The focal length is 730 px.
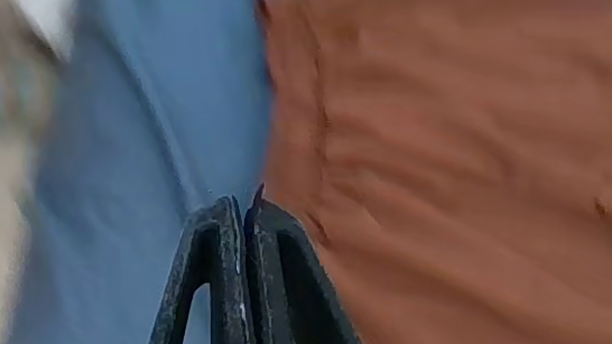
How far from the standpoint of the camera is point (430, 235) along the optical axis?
506 mm

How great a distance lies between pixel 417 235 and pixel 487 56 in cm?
16.9

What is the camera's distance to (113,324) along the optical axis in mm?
436

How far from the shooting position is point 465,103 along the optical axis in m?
0.563

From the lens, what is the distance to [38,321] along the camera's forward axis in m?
0.444

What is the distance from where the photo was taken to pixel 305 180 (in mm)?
493

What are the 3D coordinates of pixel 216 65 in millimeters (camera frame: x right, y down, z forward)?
(-68, -78, 548)

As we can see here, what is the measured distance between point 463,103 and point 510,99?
1.60 inches

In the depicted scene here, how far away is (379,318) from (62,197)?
228 millimetres

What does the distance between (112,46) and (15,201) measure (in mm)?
738

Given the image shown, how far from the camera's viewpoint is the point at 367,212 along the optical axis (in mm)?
498

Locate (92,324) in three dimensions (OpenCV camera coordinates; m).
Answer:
(-0.133, 0.094, 0.435)

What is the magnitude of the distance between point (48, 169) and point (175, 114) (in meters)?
0.100

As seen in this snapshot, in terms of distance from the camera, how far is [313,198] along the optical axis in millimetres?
490

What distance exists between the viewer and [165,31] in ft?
1.798

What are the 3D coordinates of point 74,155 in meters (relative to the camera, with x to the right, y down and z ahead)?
(-0.164, -0.013, 0.504)

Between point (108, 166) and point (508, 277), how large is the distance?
0.277 m

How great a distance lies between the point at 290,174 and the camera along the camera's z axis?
1.617 ft
